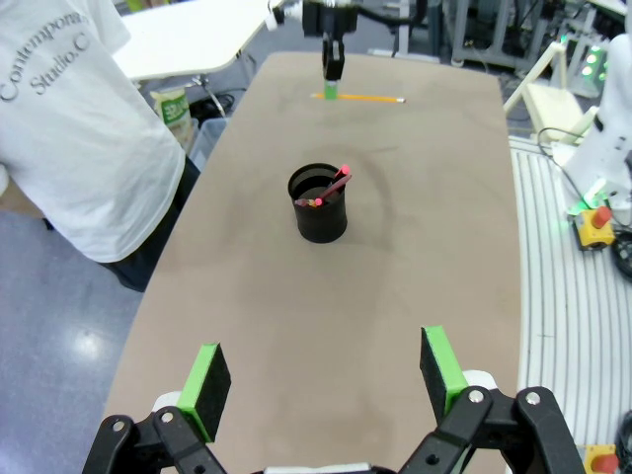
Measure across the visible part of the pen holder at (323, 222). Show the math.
Real size ≈ 12.4 cm
Edges: (310, 165), (330, 241)
Size in pixels = √((330 - 310)² + (241 - 165)²) = 79 px
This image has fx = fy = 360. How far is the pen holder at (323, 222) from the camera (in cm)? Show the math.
Distance from the camera = focal length × real size / size in pixels = 360 × 12.4 / 79 = 56.5 cm
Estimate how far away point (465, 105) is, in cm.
71.3
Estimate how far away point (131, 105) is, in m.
0.622
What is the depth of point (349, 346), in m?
0.491
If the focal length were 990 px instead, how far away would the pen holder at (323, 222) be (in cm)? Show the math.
Distance from the camera = focal length × real size / size in pixels = 990 × 12.4 / 79 = 155.4 cm
